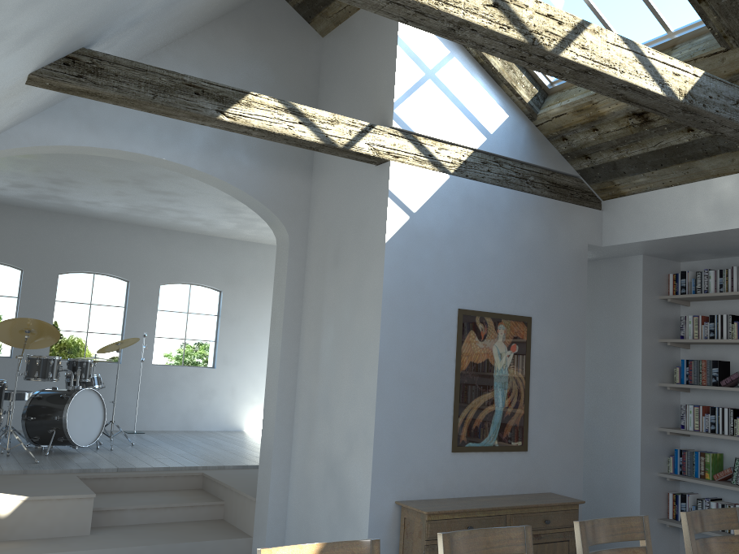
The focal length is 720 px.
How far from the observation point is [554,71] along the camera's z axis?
349cm

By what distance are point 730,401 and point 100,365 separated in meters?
7.94

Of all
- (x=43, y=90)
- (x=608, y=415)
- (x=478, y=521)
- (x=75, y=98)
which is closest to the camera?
(x=43, y=90)

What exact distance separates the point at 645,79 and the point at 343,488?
11.0 ft

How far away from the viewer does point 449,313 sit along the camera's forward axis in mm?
5323

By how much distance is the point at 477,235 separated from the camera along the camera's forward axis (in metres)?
5.52

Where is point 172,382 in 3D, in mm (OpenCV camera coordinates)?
(-2881, 1542, 10651)

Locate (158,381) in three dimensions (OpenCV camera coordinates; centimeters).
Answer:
(-306, 151, 1055)

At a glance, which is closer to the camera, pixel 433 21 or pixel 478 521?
pixel 433 21

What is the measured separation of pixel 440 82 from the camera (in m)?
5.44

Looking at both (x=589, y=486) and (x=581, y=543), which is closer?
(x=581, y=543)

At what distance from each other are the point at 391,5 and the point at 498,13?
51cm

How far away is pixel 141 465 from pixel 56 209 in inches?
166

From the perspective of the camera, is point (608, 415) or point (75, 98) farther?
point (608, 415)

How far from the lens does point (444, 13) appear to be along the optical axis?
298 cm

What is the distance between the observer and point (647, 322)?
21.2ft

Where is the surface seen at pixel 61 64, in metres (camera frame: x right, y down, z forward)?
(-1.73, -1.19, 4.07)

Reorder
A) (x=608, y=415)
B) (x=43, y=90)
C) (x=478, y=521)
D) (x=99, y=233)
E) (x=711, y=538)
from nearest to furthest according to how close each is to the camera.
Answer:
1. (x=711, y=538)
2. (x=43, y=90)
3. (x=478, y=521)
4. (x=608, y=415)
5. (x=99, y=233)

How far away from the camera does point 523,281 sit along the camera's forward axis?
18.8 ft

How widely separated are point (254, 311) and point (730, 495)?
24.0 feet

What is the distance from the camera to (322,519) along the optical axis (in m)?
5.39

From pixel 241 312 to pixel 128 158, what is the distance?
5.79 metres

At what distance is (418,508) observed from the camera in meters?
4.77
